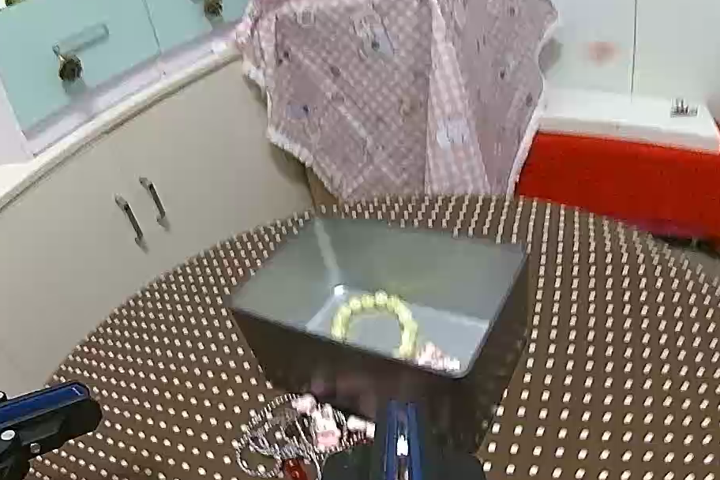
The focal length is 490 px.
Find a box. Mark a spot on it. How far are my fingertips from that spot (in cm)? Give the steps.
Where the fingertips would meet: at (402, 426), depth ≈ 12.9 cm
Box: at (463, 287), depth ≈ 29.4 cm
Forward = object depth - fingertip depth = 29.4 - 12.9 = 16.5 cm
Right of the fingertips ≈ 3.8 cm
Down from the fingertips ≈ -3.9 cm
Straight-line distance = √(forward² + right² + down²) = √(16.5² + 3.8² + (-3.9)²) = 17.4 cm
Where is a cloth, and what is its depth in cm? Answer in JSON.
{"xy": [401, 84], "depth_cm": 95.5}
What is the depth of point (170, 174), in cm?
89.1
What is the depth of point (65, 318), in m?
0.71
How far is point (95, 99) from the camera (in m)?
0.78
